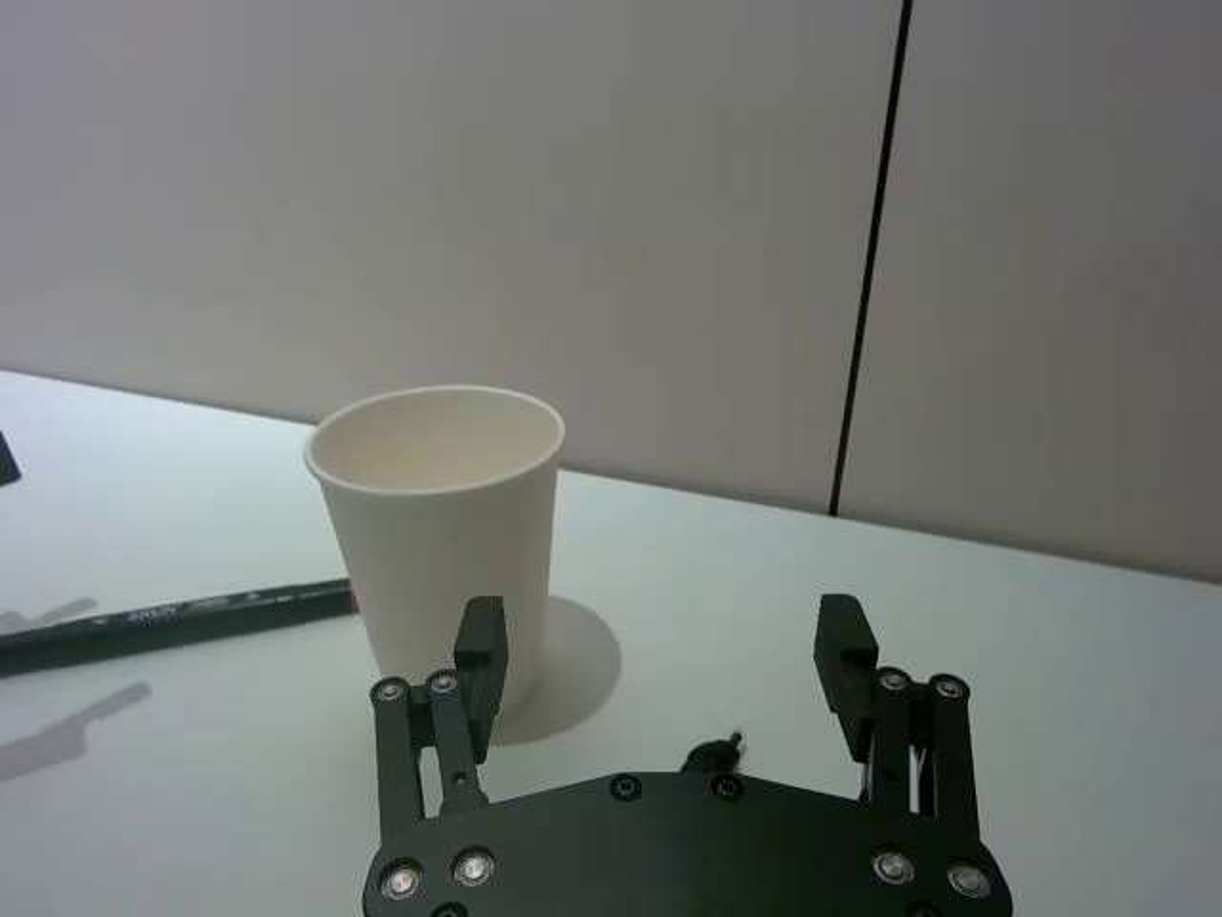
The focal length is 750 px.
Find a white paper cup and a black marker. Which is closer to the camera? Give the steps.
White paper cup: pixel (443, 495), depth ≈ 22.6 cm
Black marker: pixel (243, 612), depth ≈ 33.0 cm
Depths: 22.6 < 33.0
Answer: white paper cup
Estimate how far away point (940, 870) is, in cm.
10.1
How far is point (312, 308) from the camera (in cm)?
49.8
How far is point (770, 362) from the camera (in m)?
0.408
